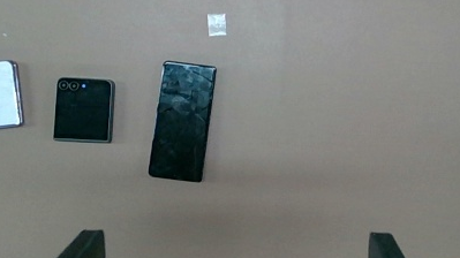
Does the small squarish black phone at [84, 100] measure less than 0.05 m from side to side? No
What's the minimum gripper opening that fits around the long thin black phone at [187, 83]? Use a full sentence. The span of the long thin black phone at [187, 83] from edge to edge is 0.068 m.
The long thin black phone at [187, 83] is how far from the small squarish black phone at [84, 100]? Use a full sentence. The 3D distance between the small squarish black phone at [84, 100] and the long thin black phone at [187, 83] comes to 0.135 m.
